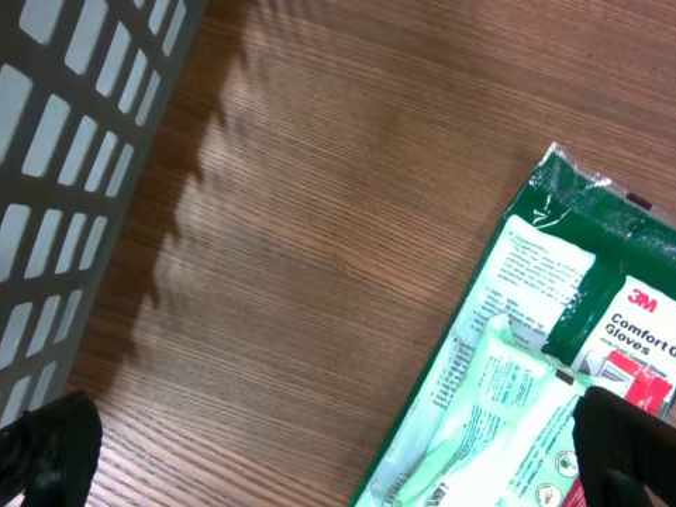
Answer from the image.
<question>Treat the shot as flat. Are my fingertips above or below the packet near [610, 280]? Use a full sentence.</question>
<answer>In the shot, the fingertips are below the packet near [610, 280].</answer>
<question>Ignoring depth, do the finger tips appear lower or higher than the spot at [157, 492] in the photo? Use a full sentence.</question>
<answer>In the photo, the finger tips appear higher than the spot at [157, 492].</answer>
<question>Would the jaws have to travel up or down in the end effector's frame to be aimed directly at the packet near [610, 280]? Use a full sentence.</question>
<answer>In gripper coordinates, the vertical direction toward the packet near [610, 280] is down.</answer>
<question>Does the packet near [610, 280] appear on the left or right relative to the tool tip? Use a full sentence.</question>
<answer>The side of the gripper that the packet near [610, 280] is on is the right.</answer>
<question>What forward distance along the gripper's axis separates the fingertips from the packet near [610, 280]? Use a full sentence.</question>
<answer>In the pointing direction, the distance still to close between the jaws and the packet near [610, 280] is 15.0 cm.</answer>
